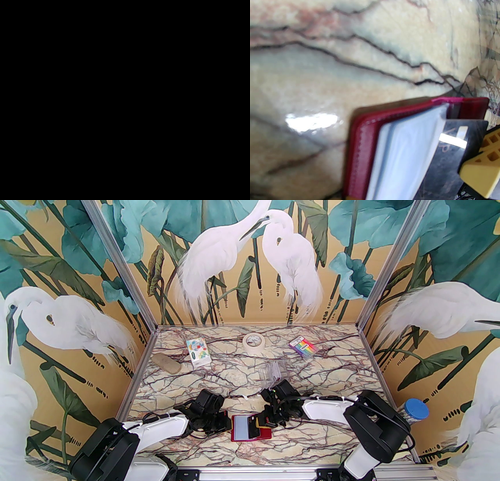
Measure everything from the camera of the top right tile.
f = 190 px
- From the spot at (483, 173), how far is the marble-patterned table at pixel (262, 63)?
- Best guess: 15.6 centimeters.
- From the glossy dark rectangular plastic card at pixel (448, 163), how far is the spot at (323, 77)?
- Best guess: 11.5 centimeters.
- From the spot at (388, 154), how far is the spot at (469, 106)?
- Best guess: 9.5 centimeters.
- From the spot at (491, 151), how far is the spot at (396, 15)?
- Best guess: 13.1 centimeters.
